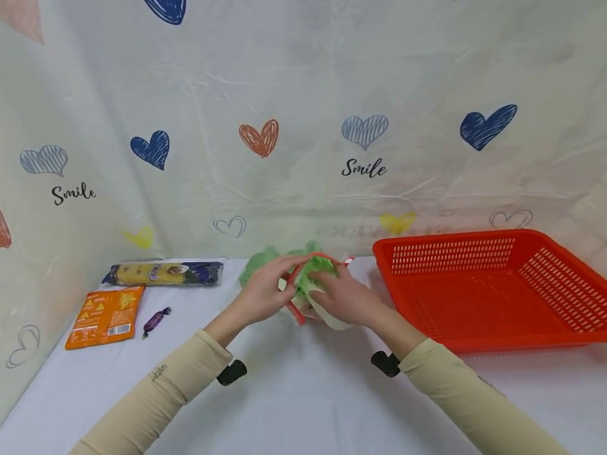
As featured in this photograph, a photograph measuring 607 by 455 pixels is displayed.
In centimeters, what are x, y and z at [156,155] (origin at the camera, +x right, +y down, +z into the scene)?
(-29.3, -15.9, 56.6)

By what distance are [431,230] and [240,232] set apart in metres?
0.45

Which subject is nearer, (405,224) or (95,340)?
(95,340)

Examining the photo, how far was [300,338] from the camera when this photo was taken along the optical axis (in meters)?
0.57

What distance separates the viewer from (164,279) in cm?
66.8

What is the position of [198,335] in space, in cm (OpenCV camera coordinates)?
(-13.5, 15.3, 36.9)

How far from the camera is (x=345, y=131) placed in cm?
56.4

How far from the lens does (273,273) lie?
0.41 m

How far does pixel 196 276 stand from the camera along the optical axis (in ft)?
2.18

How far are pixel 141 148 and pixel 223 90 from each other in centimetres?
21.0

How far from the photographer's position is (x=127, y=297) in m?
0.63

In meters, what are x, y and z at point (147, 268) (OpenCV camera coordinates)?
(-0.380, 0.110, 0.689)

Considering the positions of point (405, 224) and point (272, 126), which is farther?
point (405, 224)

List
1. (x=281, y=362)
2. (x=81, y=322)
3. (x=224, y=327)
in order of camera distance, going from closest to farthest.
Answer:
(x=224, y=327) < (x=281, y=362) < (x=81, y=322)

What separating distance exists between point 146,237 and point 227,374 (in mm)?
445

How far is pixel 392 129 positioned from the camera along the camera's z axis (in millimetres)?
554

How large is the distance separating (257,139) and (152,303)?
45.5cm

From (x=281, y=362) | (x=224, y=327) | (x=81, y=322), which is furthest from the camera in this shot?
(x=81, y=322)

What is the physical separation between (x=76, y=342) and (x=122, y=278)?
0.559 feet

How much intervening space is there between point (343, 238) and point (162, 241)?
0.45 m

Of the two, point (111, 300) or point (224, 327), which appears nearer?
point (224, 327)

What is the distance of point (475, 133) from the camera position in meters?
0.56

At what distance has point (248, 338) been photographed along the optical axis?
562 mm
